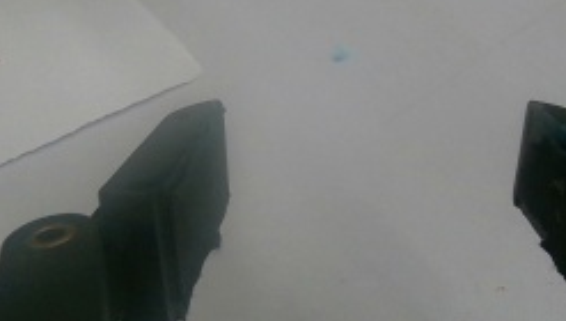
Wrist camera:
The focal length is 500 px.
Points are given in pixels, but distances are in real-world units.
The spot at <186, 189> and the spot at <198, 239> are 11 millimeters apart.
The camera sees the spot at <195, 221> at a depth of 82 millimeters.
The range from the camera to the spot at <532, 26> is 335 millimeters.
Of the spot at <83, 53> and the spot at <285, 262>, the one farther from the camera is the spot at <83, 53>.
Weighing the spot at <548, 299> against the spot at <198, 239> for camera distance, the nearer is the spot at <198, 239>.
The distance between the lens and the spot at <186, 189> is 77 millimeters.
The real-world distance between the spot at <285, 262> and the spot at <532, 26> is approximately 268 millimeters.
From the spot at <548, 299> to the spot at <195, 221> it is 177 millimeters.
